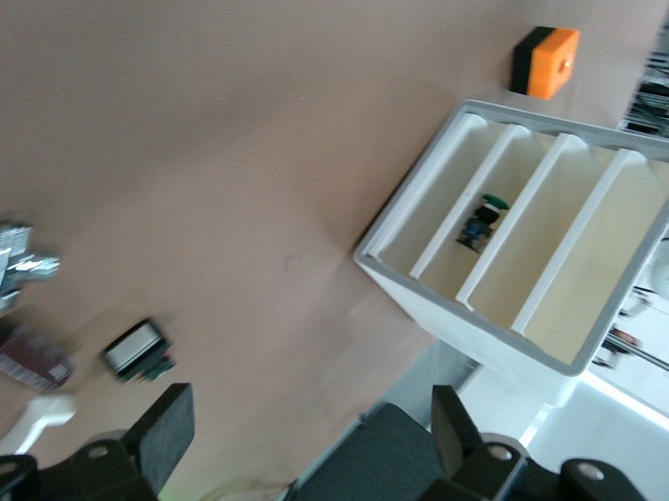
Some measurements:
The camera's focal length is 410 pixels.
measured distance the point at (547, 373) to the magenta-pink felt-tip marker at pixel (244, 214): no magenta-pink felt-tip marker in this image
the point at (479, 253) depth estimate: 22 in
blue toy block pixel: not in this picture
